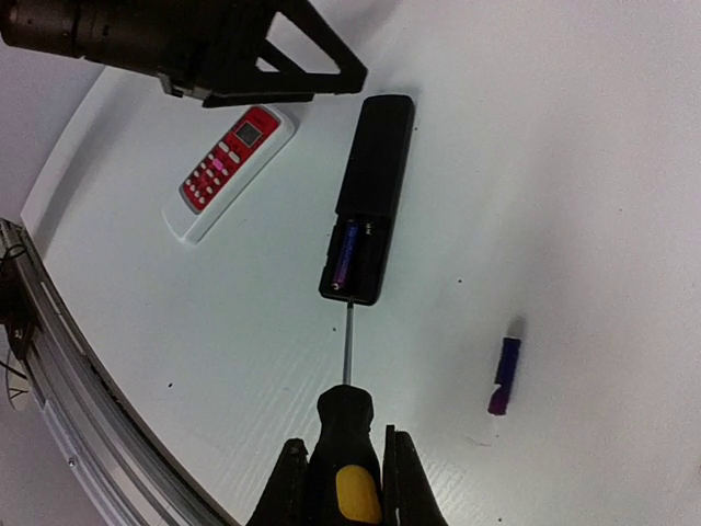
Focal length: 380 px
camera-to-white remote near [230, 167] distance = 11 inches
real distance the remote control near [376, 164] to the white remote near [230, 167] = 5 inches
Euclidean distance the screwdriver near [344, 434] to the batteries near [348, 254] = 6 inches
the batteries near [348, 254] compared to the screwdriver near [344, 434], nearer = the screwdriver
